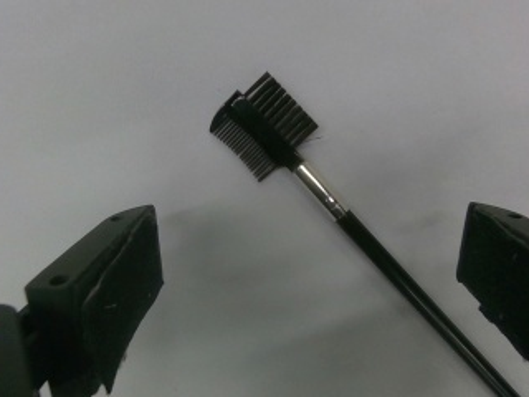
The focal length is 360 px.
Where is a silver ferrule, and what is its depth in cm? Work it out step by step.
Location: (305, 171)
Edge pixels: (299, 165), (342, 215)
Size in the image = √((342 - 299)² + (215 - 165)²) = 66 px
Physical size ≈ 2.2 cm
Depth = focal length × physical size / size in the image = 360 × 2.2 / 66 = 12.0 cm
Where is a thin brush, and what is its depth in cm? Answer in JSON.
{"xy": [263, 124], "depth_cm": 11.1}
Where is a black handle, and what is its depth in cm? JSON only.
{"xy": [362, 237], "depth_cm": 11.7}
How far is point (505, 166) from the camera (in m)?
0.118
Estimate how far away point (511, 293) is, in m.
0.076
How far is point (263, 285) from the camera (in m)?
0.120
